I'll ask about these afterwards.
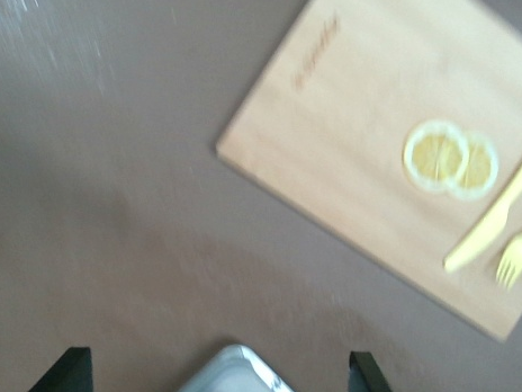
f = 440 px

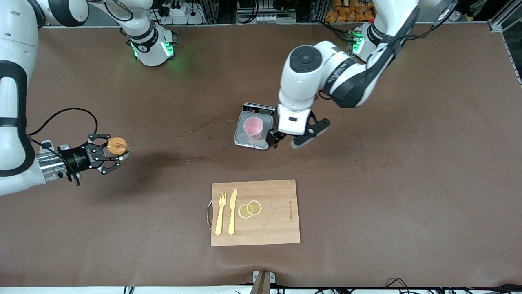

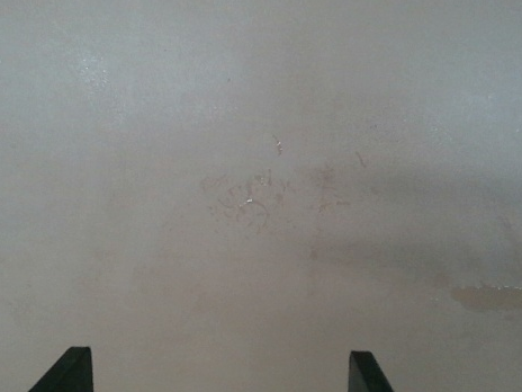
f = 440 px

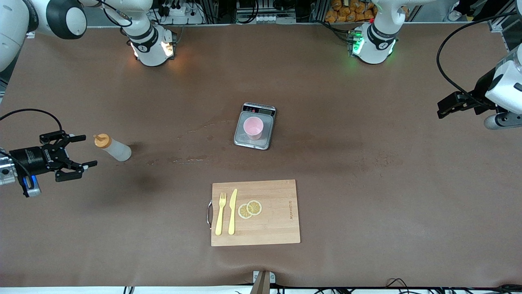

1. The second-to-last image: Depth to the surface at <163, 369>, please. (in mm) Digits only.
630
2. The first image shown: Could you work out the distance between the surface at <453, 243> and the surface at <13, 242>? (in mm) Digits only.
395
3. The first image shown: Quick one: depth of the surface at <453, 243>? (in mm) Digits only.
410
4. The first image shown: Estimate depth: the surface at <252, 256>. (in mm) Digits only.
392
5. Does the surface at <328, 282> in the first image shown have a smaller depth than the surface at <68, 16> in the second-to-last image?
Yes
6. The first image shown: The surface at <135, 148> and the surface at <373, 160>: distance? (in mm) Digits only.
209
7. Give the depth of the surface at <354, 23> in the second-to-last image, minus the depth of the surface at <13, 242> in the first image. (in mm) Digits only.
182
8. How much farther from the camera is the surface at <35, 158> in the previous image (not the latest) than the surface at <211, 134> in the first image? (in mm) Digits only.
200
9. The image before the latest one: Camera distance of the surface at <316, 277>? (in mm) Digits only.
600
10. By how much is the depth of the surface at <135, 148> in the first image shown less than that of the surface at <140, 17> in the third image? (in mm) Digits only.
175
